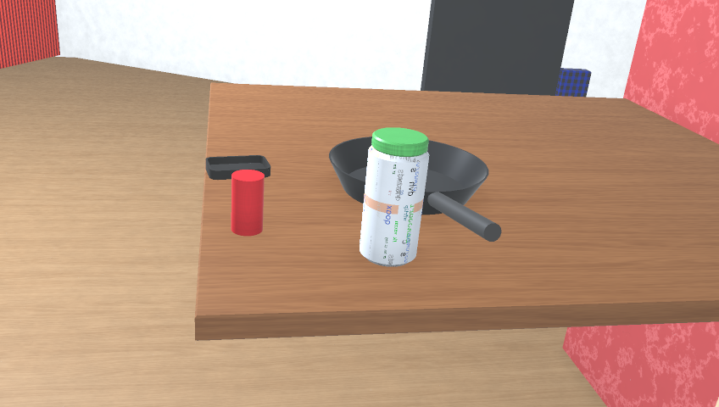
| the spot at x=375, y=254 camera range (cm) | 79 |
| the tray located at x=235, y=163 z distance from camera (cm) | 106 |
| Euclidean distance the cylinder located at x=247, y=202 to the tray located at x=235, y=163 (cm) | 25 |
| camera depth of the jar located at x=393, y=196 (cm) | 76 |
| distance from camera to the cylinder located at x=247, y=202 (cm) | 82 |
